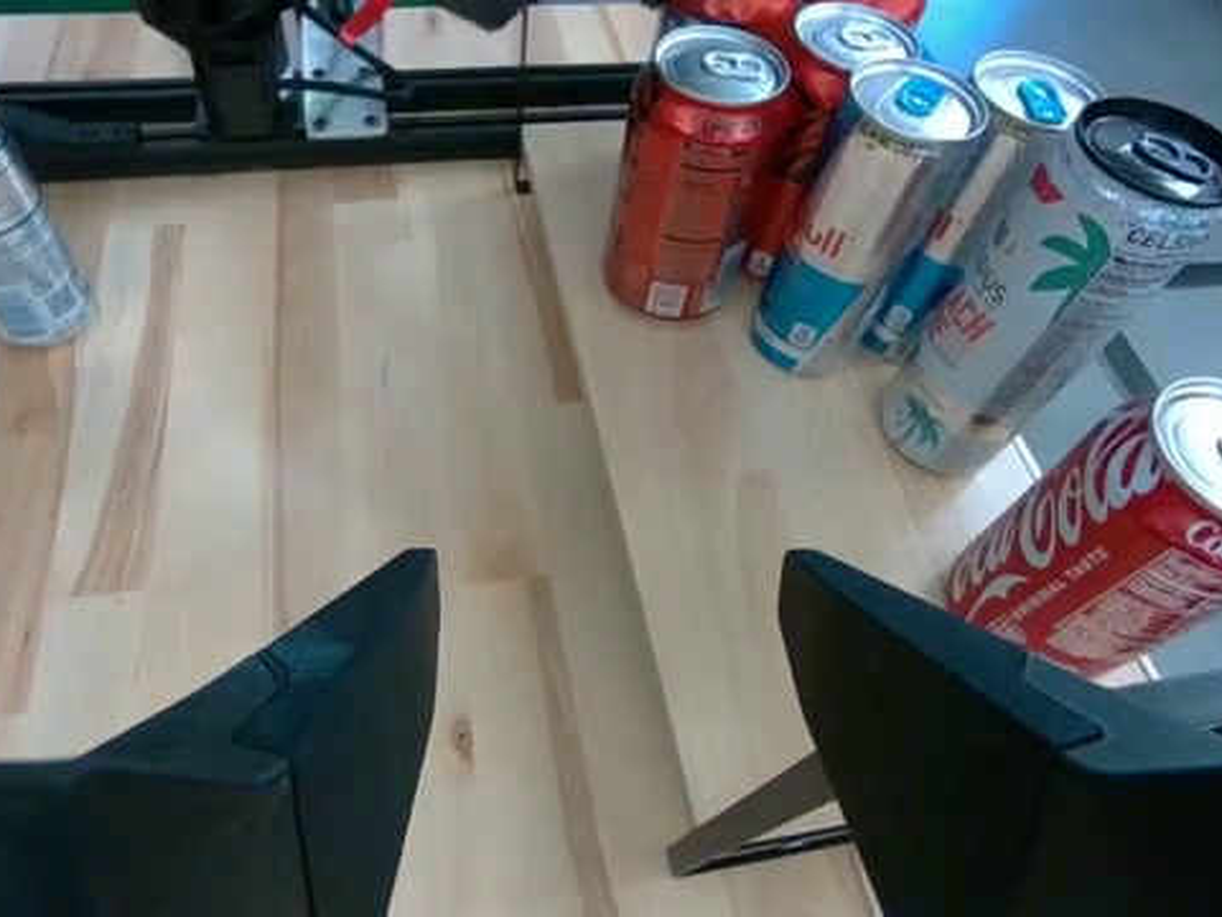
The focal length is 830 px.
<question>If you slide a sheet of paper down over the printed photo from its top edge, which of the Coca-Cola can at column 1182, row 513 or the black-topped can at column 1126, row 199 gets hidden first?</question>
<answer>the black-topped can</answer>
<question>With a dark bar growing down from the image's top, would the Coca-Cola can at column 1182, row 513 stay uncovered longer than the black-topped can at column 1126, row 199?</question>
<answer>yes</answer>
<question>Does moving the Coca-Cola can at column 1182, row 513 to the image centre require decreasing its x-coordinate?</question>
<answer>yes</answer>
